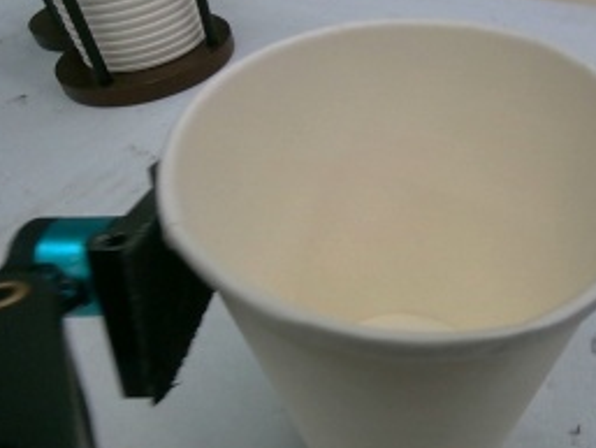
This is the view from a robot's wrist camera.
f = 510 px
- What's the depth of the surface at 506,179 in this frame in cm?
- 9.7 centimeters
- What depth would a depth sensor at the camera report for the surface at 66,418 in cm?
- 5.0 centimeters
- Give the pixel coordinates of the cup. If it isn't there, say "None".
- 413,275
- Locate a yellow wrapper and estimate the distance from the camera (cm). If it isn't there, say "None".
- None
